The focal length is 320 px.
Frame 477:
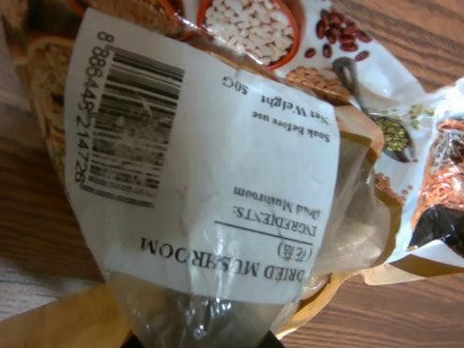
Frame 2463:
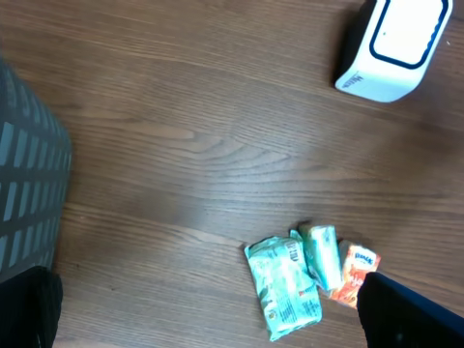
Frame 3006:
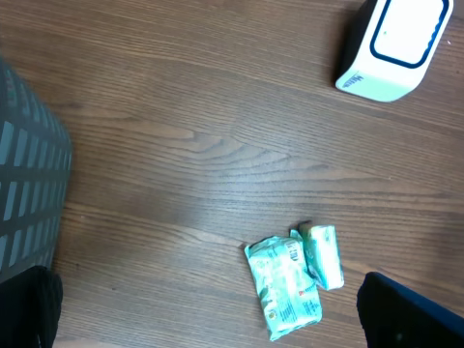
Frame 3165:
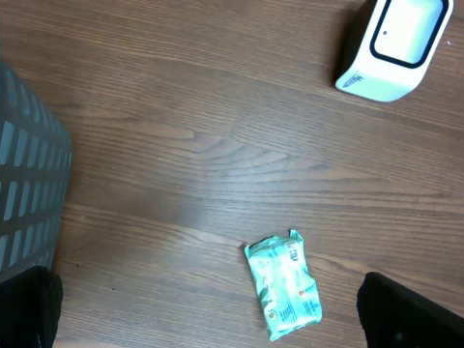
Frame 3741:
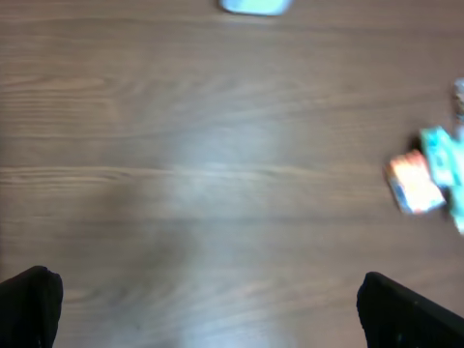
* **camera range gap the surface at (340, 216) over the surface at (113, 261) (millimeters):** 64
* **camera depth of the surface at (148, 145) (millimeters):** 424
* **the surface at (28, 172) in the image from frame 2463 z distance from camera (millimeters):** 220
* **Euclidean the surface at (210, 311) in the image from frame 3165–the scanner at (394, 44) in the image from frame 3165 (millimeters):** 396
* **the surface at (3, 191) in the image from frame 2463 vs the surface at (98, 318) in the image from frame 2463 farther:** surface at (98, 318) in the image from frame 2463
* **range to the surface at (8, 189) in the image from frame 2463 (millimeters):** 189
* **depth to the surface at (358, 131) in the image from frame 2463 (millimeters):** 448
